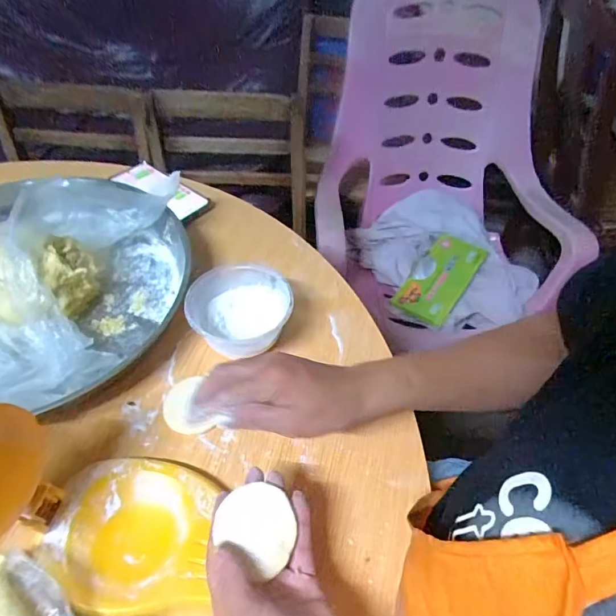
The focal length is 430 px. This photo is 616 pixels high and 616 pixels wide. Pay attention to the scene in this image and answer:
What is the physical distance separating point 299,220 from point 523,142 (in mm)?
727

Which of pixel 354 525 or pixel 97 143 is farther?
pixel 97 143

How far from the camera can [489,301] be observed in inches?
41.47

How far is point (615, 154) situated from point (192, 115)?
1081 mm

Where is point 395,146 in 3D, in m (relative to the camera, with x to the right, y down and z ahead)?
(0.239, -0.444, 1.192)

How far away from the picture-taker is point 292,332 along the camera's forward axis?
531 millimetres

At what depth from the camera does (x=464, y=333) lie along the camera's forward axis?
1.042 meters

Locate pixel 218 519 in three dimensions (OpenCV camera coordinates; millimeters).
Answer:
(-68, 160, 330)

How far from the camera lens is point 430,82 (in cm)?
109.7

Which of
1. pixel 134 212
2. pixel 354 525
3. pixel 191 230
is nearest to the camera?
pixel 354 525

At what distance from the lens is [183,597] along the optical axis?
339 millimetres

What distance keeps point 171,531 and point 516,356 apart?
329mm

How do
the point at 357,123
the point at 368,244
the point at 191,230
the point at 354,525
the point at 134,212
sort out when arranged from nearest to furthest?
the point at 354,525, the point at 134,212, the point at 191,230, the point at 368,244, the point at 357,123

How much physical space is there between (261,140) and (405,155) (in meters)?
0.435

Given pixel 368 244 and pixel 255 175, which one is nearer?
pixel 255 175

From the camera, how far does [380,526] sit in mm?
387

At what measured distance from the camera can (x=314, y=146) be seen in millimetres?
1321

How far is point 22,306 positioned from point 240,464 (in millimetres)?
294

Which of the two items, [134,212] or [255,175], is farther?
[255,175]

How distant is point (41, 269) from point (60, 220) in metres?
0.143

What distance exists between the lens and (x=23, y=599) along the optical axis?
31.6 cm

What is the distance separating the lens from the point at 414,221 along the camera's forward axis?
3.942ft

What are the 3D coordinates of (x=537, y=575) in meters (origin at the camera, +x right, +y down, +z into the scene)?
(0.101, 0.118, 0.192)
